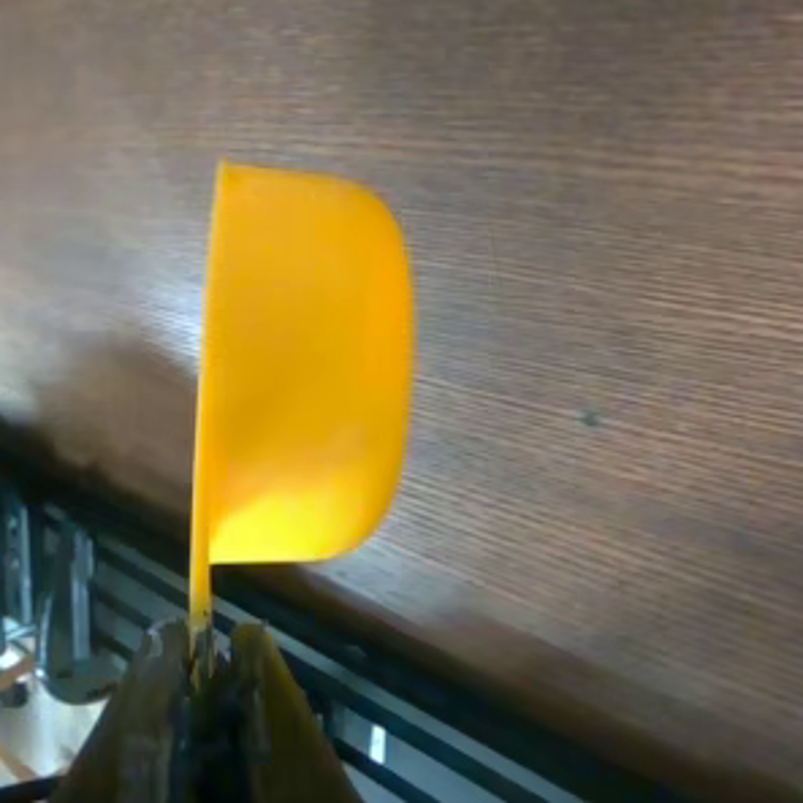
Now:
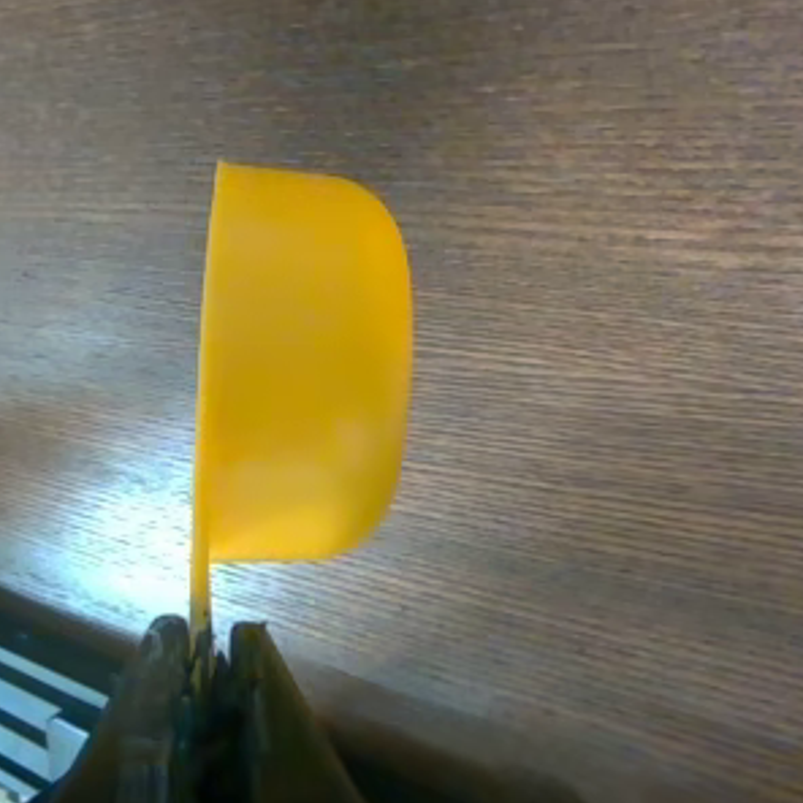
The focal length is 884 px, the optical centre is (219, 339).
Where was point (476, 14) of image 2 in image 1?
out of view
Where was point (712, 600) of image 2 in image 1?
out of view
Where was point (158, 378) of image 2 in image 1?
hidden
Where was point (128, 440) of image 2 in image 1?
hidden
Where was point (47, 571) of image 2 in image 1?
hidden
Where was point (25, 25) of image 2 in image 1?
out of view
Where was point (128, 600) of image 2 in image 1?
hidden
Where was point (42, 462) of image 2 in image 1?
hidden
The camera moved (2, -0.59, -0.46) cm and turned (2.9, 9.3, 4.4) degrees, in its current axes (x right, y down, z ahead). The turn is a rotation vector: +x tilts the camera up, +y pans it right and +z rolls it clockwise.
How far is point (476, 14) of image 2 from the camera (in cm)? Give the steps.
Match in image 1: out of view, so can't triangulate
Estimated depth ≈ 19.7 cm
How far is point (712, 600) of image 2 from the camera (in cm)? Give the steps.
Match in image 1: out of view, so can't triangulate
Estimated depth ≈ 18.9 cm
